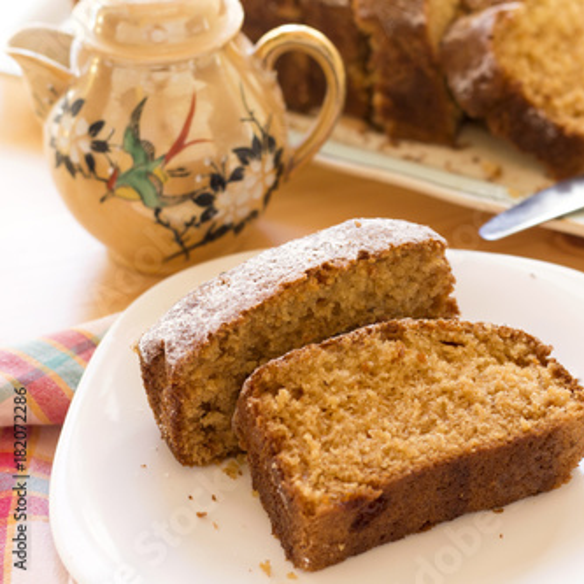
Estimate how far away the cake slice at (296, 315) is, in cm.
40.7
